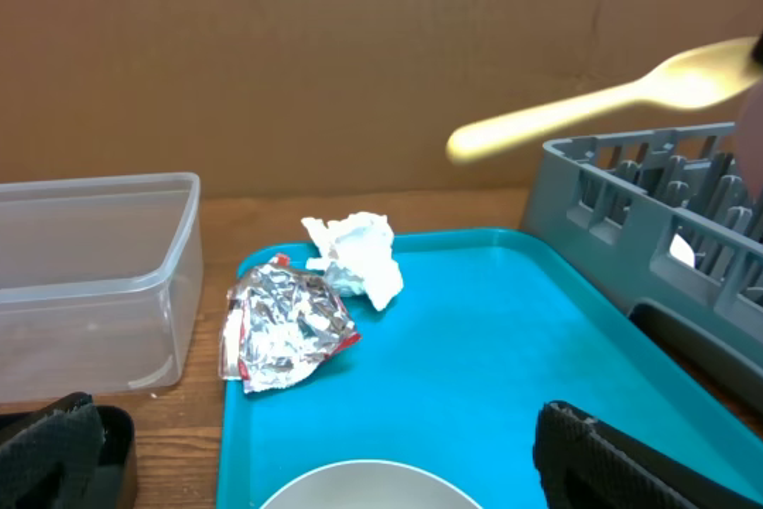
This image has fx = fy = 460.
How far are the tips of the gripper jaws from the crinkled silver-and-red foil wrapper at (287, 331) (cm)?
22.6

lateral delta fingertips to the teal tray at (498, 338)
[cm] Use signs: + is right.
13.9

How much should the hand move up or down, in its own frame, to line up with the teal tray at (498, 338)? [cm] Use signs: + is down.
14.3

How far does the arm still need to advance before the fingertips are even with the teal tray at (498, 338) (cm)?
22.2

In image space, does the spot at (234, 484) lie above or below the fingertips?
below

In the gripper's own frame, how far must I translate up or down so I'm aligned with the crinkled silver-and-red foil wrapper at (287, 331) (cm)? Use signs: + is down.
11.5

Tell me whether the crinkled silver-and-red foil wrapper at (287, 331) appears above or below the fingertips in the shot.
above

